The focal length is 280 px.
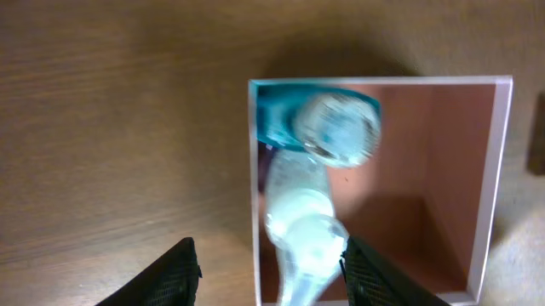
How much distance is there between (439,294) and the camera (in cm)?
24.1

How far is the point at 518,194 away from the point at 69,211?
0.51 m

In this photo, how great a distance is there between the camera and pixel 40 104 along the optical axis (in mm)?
273

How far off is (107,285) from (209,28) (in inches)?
12.07

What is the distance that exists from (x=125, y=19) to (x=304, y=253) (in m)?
0.27

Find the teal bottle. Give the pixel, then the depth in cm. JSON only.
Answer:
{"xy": [281, 110], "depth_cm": 15.4}

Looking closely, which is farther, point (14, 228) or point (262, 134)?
point (14, 228)

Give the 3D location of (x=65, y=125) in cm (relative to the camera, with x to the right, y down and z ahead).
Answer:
(-21.0, -2.9, 27.8)

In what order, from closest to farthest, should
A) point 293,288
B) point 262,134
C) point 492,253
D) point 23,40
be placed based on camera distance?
point 293,288 < point 262,134 < point 23,40 < point 492,253

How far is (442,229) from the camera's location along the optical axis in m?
0.29

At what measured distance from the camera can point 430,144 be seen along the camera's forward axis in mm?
302

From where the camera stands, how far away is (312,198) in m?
0.17

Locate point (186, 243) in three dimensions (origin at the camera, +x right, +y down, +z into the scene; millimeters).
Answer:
(-28, 28, 87)

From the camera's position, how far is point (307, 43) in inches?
10.86

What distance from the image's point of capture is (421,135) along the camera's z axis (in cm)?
30.0

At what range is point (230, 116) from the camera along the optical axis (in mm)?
285

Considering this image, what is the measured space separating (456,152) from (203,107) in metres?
0.25

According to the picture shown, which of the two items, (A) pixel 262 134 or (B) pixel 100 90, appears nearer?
(A) pixel 262 134
